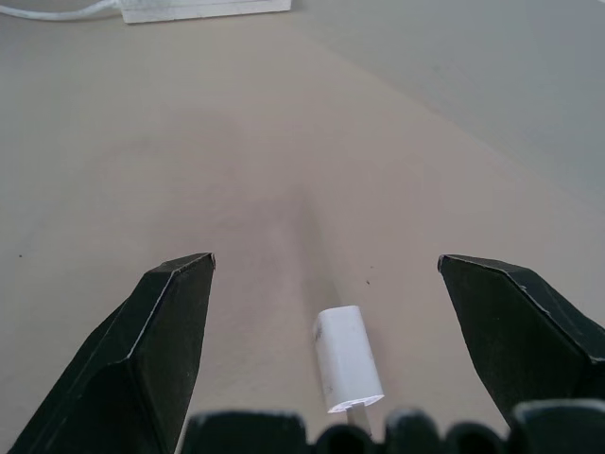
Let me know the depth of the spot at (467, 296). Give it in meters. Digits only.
0.090
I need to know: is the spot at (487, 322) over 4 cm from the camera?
Yes
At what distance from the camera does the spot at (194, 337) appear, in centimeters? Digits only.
8.6
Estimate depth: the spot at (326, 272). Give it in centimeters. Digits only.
23.5
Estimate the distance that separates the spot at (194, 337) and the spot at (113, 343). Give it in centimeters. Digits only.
2.7
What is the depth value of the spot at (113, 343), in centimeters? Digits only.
6.0
